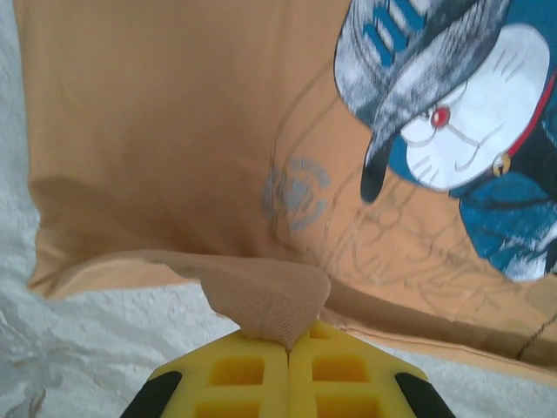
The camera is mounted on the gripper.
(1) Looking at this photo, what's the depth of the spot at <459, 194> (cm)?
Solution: 23.9 centimetres
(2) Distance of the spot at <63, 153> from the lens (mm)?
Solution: 174 millimetres
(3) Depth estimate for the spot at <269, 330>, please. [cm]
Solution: 8.0 centimetres
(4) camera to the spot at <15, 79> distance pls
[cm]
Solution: 15.9 centimetres
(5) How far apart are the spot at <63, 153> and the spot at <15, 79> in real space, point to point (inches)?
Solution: 1.5 inches
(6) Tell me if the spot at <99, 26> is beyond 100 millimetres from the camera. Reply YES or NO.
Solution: YES
